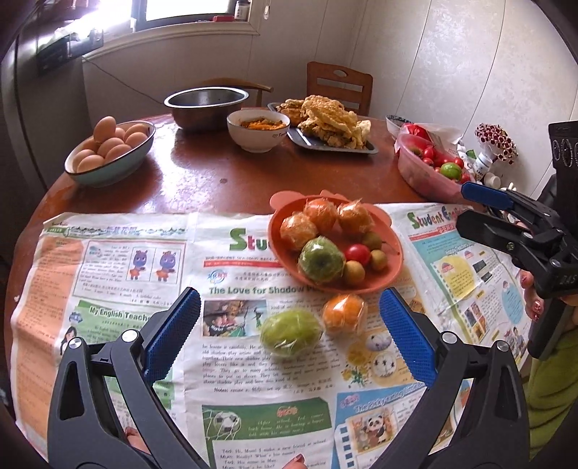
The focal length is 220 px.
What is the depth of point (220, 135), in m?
0.415
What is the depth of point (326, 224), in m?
0.244
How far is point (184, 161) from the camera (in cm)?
33.6
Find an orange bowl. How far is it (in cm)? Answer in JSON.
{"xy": [285, 202], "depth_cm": 26.1}
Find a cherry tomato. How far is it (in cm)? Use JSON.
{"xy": [360, 253], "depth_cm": 22.6}
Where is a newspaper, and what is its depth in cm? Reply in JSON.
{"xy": [336, 404], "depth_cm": 14.3}
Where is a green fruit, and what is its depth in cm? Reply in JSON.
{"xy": [322, 261], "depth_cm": 18.7}
